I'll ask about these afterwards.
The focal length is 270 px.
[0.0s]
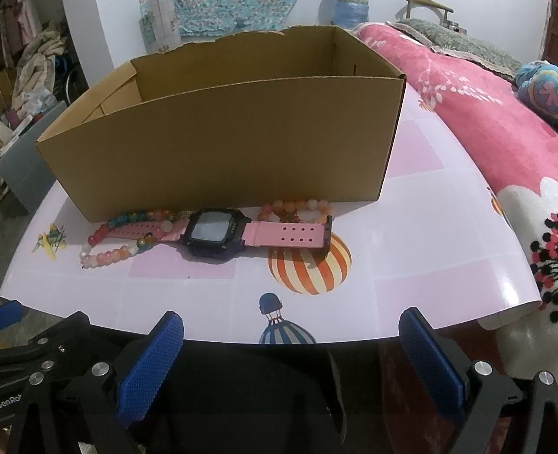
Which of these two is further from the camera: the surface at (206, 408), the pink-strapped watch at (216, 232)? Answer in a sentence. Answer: Checking the surface at (206, 408) against the pink-strapped watch at (216, 232), the farther from the camera turns out to be the pink-strapped watch at (216, 232).
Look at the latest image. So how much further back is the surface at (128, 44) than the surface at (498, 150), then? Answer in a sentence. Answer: From the viewpoint, the surface at (128, 44) is farther than the surface at (498, 150) by approximately 1125 mm.
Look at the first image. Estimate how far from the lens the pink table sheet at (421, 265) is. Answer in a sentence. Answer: The scene depth at the pink table sheet at (421, 265) is 176 mm.
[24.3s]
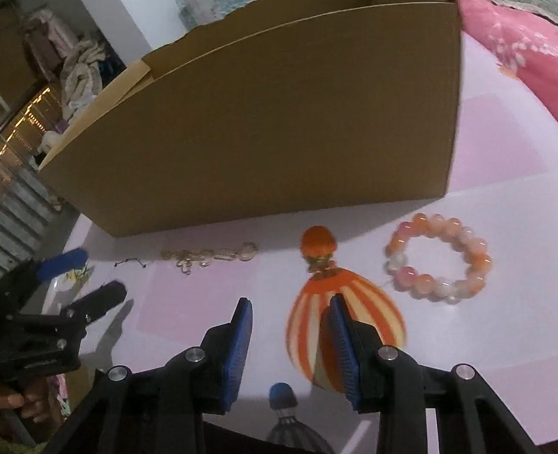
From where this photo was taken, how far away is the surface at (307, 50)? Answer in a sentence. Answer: The surface at (307, 50) has a depth from the camera of 80 mm.
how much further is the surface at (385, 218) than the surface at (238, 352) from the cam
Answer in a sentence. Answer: How much farther the surface at (385, 218) is than the surface at (238, 352) from the camera: 59 mm.
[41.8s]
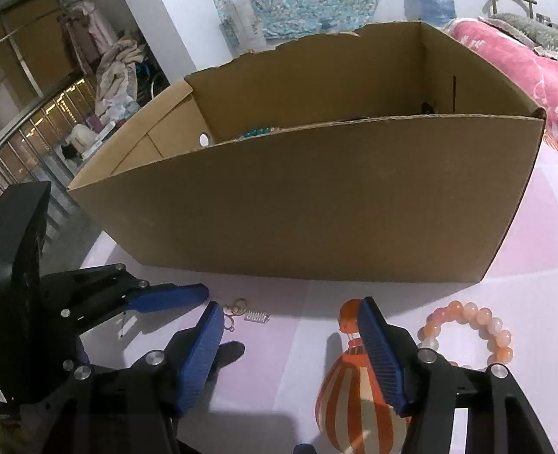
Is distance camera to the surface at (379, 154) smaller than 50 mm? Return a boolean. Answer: False
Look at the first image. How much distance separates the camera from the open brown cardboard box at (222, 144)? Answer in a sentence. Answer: The open brown cardboard box at (222, 144) is at a depth of 174 mm.
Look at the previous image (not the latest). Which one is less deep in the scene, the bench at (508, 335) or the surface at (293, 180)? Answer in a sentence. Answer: Comparing the bench at (508, 335) with the surface at (293, 180), the nearer to the camera is the bench at (508, 335).
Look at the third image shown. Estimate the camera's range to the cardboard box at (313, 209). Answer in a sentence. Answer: Relative to the camera, the cardboard box at (313, 209) sits at a depth of 114 mm.
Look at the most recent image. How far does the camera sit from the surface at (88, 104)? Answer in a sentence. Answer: Seen from the camera, the surface at (88, 104) lies at a depth of 1898 mm.
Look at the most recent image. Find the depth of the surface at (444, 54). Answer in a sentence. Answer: The range from the camera to the surface at (444, 54) is 139 mm.
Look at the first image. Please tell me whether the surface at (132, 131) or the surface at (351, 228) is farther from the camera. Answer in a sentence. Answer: Comparing the surface at (132, 131) with the surface at (351, 228), the object at greater depth is the surface at (351, 228).
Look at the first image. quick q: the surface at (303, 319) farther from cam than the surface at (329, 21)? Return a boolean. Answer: False
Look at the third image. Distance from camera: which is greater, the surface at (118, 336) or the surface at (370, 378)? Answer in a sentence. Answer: As for the surface at (118, 336) and the surface at (370, 378), the farther away is the surface at (118, 336).
